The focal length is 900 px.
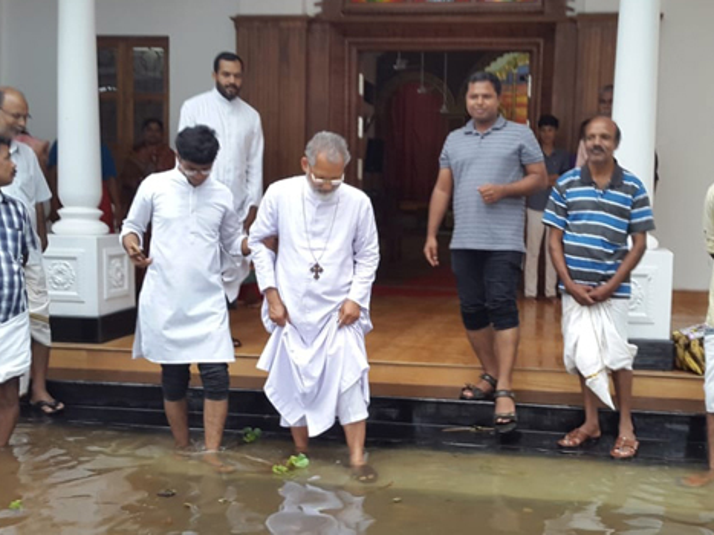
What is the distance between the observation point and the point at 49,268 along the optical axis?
19.8ft

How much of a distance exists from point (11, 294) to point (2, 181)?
55 cm

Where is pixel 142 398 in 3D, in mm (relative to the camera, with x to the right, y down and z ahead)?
(-1248, 765, 5342)

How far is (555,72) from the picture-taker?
7.72m

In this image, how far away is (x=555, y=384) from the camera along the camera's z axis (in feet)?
16.4

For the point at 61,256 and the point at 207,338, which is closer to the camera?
the point at 207,338

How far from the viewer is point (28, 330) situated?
15.1ft

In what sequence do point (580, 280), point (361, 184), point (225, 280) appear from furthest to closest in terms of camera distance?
1. point (361, 184)
2. point (225, 280)
3. point (580, 280)

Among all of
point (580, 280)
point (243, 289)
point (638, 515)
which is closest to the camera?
point (638, 515)

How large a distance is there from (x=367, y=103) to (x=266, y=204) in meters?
5.14

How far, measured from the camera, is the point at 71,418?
5.42 meters

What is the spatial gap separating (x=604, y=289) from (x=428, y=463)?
123cm

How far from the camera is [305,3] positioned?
800 cm

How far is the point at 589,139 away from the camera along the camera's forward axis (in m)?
4.28

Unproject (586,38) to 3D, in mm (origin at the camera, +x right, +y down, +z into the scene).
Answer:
(1944, -1938, 7530)

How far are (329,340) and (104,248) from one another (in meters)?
2.39

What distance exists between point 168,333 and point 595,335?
2096mm

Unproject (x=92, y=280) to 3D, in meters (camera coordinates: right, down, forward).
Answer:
(-1.71, 0.08, 5.96)

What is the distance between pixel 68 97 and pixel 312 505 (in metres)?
3.57

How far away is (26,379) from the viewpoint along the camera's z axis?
5.32 m

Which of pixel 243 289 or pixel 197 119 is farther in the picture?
pixel 243 289

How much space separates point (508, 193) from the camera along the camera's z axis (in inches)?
180
